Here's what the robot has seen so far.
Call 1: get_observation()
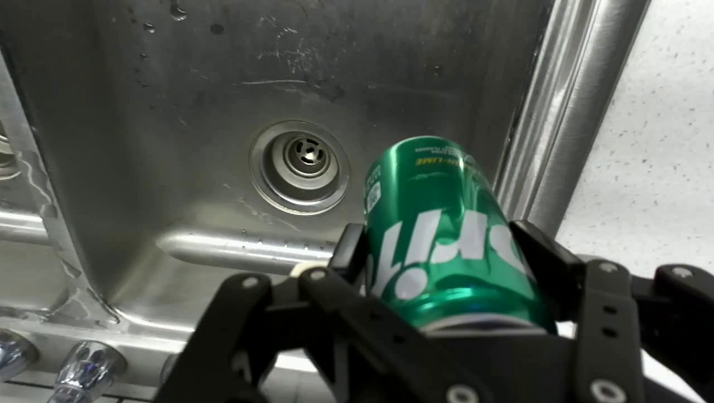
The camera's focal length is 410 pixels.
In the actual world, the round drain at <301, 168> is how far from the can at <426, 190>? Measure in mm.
346
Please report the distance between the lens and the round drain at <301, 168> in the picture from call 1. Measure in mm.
481
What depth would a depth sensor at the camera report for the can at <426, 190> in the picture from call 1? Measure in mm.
149
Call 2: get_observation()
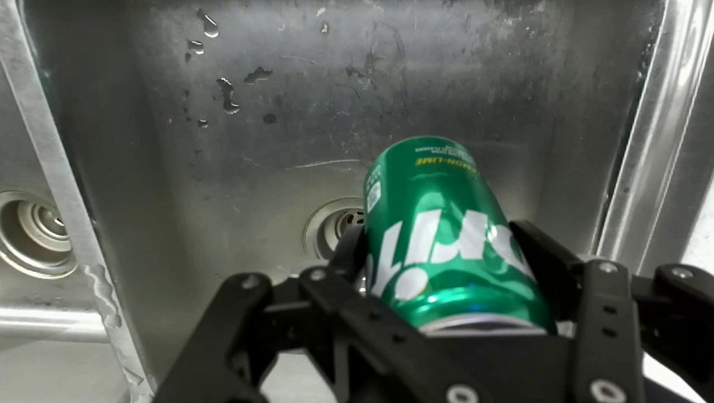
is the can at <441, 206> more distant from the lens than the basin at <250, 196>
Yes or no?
no
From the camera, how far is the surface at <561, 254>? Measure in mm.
132
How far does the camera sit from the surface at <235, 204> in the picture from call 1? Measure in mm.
487
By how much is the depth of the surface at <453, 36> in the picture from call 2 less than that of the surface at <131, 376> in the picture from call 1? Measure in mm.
126
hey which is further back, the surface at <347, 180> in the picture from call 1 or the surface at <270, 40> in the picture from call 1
surface at <347, 180> in the picture from call 1
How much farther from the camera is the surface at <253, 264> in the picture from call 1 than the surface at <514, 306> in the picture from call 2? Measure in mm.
376
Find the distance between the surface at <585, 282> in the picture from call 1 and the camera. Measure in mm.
107
